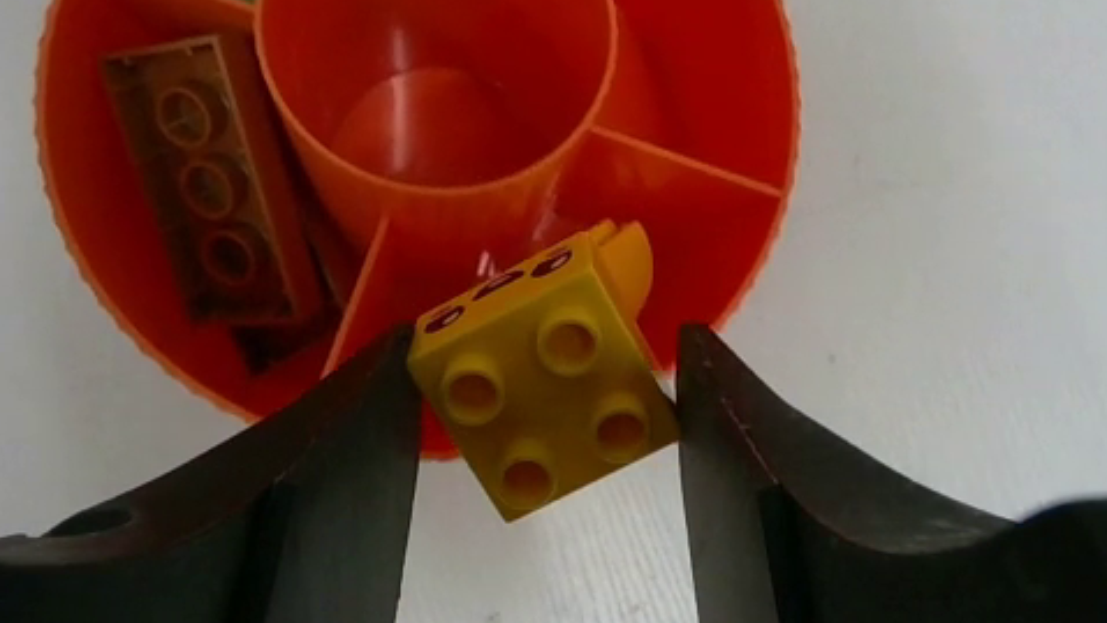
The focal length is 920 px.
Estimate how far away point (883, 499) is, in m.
0.077
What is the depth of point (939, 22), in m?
0.310
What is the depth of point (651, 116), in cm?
25.3
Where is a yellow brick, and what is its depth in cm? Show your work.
Pixel: (536, 374)
Opposite edges: (510, 268), (612, 471)
Size in the image = √((612 - 510)² + (471 - 268)²) = 227 px
Actual size ≈ 3.4 cm
Distance from the camera = focal length · actual size / size in the image = 920 · 3.4 / 227 = 13.8 cm
